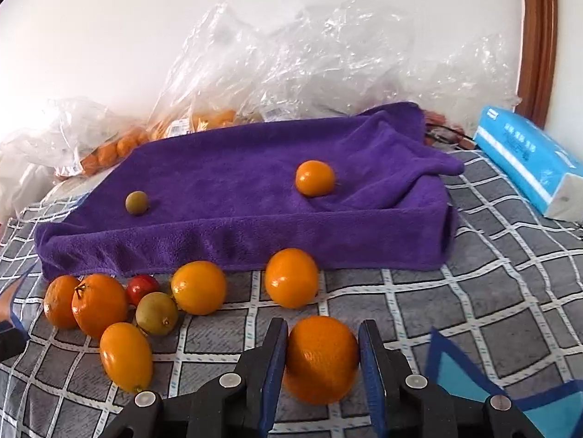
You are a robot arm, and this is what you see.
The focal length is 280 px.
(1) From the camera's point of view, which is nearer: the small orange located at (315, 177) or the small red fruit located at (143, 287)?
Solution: the small red fruit
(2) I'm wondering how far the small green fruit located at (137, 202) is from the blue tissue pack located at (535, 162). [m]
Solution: 0.393 m
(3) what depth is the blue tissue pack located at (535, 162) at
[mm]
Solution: 211 mm
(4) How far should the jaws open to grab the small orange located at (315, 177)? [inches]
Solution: 1.4 in
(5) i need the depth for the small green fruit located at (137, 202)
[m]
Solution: 0.231 m
